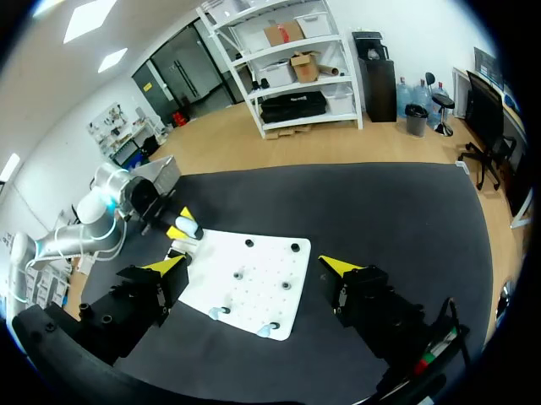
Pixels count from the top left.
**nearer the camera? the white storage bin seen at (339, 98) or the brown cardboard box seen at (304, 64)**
the brown cardboard box

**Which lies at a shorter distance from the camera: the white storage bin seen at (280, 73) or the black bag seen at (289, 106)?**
the white storage bin

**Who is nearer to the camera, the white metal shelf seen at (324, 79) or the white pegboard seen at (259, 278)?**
the white pegboard

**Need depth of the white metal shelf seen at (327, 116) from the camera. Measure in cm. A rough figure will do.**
166 cm

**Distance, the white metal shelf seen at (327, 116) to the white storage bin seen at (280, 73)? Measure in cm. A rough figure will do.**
67 cm

